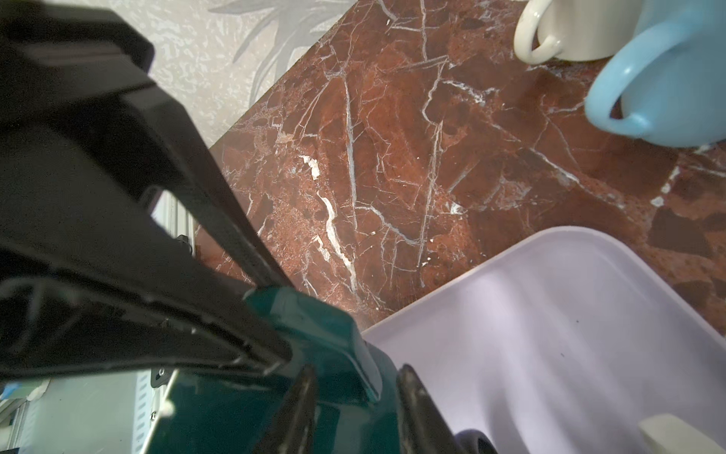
Estimate the distance from the camera to the surface at (x=469, y=357).
a. 754 mm
b. 185 mm
c. 374 mm
b
the surface at (x=655, y=365) or the surface at (x=364, y=157) nearer to camera
a. the surface at (x=364, y=157)
b. the surface at (x=655, y=365)
b
depth of the surface at (x=466, y=175)
a. 125 mm
b. 234 mm
c. 436 mm
b
